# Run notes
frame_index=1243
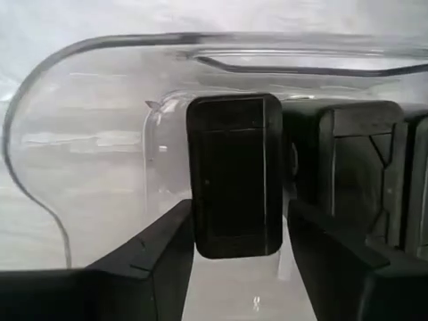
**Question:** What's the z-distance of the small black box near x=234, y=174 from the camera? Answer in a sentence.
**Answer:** That's 97 millimeters.

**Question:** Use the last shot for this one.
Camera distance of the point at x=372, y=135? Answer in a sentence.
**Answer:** The depth is 110 millimeters.

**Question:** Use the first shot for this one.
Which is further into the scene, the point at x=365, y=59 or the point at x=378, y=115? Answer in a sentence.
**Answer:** The point at x=365, y=59 is farther.

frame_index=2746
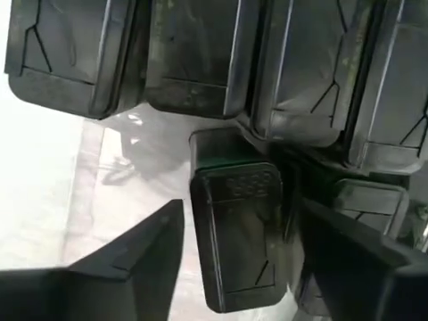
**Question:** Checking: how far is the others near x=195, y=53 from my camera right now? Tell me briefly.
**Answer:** Around 80 millimeters.

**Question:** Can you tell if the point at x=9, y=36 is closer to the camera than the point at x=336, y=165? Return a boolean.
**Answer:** true

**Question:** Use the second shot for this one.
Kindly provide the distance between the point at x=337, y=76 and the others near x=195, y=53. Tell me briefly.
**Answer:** approx 42 millimeters

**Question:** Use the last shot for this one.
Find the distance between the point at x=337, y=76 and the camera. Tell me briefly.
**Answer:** Estimated at 85 millimeters.

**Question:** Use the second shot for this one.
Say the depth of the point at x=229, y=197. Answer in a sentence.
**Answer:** Its depth is about 98 millimeters.

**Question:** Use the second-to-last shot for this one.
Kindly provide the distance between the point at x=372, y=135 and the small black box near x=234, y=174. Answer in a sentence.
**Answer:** The distance is about 58 millimeters.

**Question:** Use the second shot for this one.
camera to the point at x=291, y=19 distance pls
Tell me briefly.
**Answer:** Looks like 79 millimeters.

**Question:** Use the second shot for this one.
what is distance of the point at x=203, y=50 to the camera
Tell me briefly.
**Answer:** 80 millimeters, roughly.

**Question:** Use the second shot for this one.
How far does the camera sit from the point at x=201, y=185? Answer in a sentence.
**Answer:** It's about 96 millimeters away.

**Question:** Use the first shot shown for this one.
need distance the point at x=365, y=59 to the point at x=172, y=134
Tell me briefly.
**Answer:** Roughly 123 millimeters.

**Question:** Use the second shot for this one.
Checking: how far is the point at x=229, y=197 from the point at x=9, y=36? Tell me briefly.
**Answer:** About 79 millimeters, straight-line.

